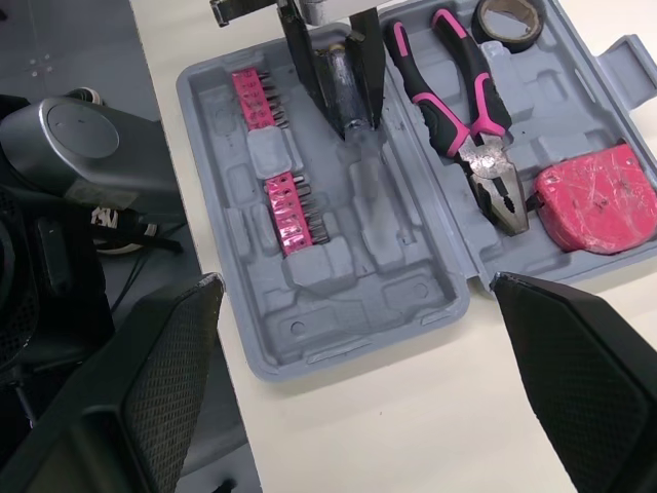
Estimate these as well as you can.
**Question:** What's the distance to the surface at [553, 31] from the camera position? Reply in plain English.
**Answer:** 254 mm or so.

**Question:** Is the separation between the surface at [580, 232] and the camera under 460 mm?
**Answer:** yes

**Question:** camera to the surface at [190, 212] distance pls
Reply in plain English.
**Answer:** I'd say 247 mm.

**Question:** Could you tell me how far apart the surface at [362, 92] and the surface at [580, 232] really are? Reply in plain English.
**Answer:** That's roughly 141 mm.

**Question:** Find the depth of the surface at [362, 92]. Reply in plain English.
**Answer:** Estimated at 226 mm.

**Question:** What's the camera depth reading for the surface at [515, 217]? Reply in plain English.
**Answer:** The surface at [515, 217] sits about 223 mm away.

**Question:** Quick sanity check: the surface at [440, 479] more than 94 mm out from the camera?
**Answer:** yes

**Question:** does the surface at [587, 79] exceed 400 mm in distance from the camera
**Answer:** no

